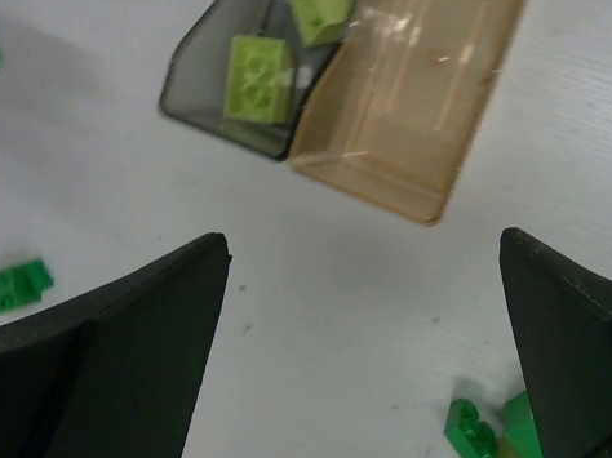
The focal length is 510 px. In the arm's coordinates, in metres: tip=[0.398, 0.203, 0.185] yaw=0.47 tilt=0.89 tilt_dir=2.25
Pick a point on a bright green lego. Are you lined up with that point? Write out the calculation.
Bright green lego: at (322, 0)
Going straight down, the gripper lands at: (420, 214)
Error right in the image ≈ -0.056 m
Error up in the image ≈ 0.111 m
Image right, in the arm's axes = (cos(yaw), sin(yaw)) = (cos(0.47), sin(0.47)) = (0.892, 0.453)
Image up, in the arm's axes = (-sin(yaw), cos(yaw)) = (-0.453, 0.892)
Move = error right × image right + error up × image up = -0.056 × (0.892, 0.453) + 0.111 × (-0.453, 0.892) = (-0.100, 0.074) m
Target = tip + move = (0.398, 0.203) + (-0.100, 0.074) = (0.298, 0.277) m
Distance to move = √((-0.100)² + 0.074²) = 0.124 m
Lined up (within 0.02 m)? 0.124 ≥ 0.02, so no
